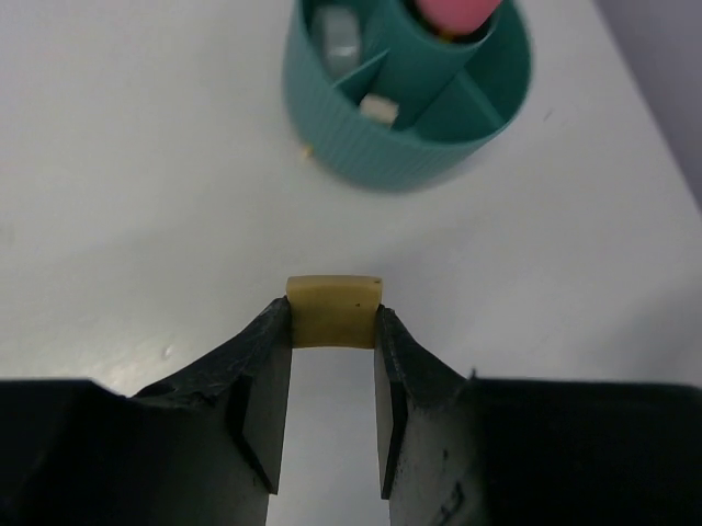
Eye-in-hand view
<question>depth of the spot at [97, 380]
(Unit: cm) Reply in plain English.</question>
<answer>Close to 24.9 centimeters.</answer>
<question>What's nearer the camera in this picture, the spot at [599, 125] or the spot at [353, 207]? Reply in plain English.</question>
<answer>That's the spot at [353, 207].</answer>
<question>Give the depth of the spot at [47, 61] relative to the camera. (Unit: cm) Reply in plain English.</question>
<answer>27.2 centimeters or so.</answer>
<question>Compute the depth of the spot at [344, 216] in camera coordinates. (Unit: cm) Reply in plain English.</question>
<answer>Around 31.2 centimeters.</answer>
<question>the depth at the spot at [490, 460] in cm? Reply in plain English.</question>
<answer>Estimated at 3.2 centimeters.</answer>
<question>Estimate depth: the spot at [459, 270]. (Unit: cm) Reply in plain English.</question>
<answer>That's 33.1 centimeters.</answer>
